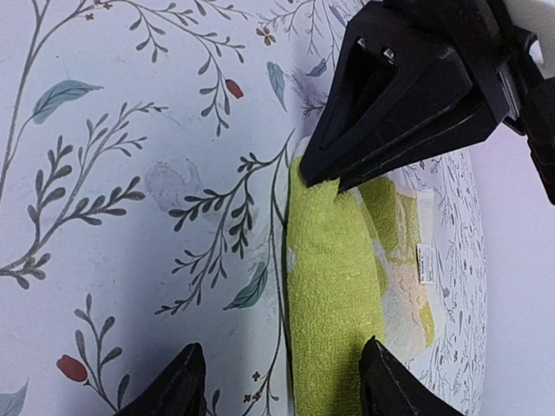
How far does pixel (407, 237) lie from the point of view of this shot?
8 inches
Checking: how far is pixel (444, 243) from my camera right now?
12 inches
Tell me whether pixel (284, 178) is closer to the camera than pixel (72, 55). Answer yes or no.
no
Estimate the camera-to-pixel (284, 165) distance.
6 inches
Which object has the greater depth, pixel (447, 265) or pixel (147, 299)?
pixel (447, 265)
